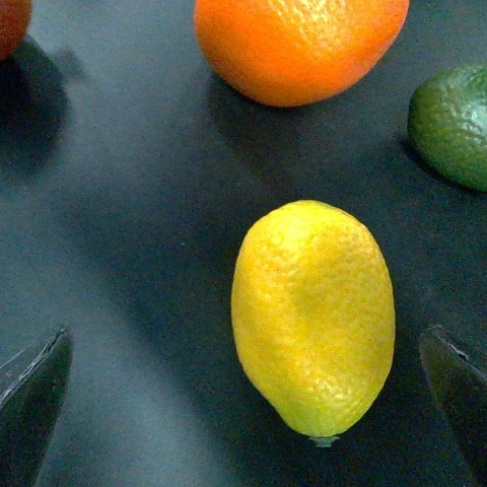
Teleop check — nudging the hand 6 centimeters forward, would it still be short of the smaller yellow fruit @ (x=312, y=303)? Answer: nope
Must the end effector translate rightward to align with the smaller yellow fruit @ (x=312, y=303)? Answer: yep
